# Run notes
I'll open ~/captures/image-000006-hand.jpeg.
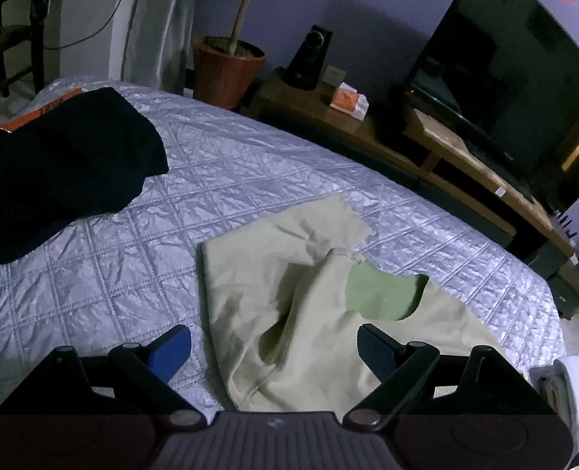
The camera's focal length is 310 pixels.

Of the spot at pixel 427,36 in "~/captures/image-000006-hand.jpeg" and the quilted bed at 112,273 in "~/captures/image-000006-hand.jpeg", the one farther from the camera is the spot at pixel 427,36 in "~/captures/image-000006-hand.jpeg".
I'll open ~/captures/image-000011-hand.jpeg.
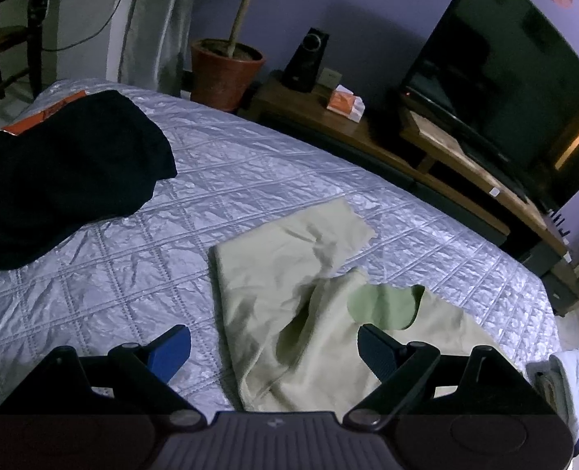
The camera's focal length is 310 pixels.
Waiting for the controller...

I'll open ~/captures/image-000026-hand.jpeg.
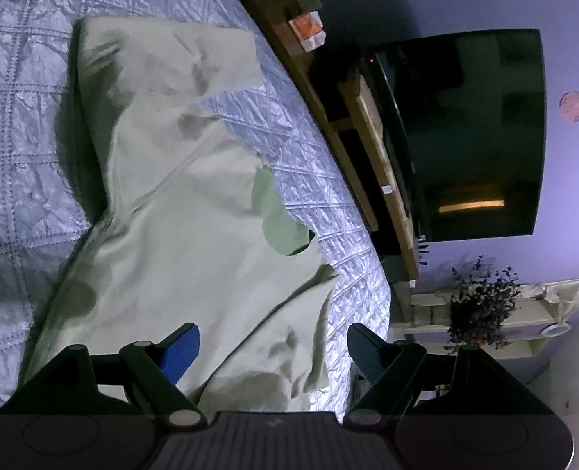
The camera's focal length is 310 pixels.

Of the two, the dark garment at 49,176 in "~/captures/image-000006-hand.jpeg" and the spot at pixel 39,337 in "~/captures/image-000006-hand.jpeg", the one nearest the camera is the spot at pixel 39,337 in "~/captures/image-000006-hand.jpeg".
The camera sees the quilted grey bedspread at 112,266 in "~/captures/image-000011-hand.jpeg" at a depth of 27 centimetres.
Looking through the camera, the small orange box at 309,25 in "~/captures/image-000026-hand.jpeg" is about 84 centimetres away.
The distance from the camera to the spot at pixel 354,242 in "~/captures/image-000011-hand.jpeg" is 41 centimetres.
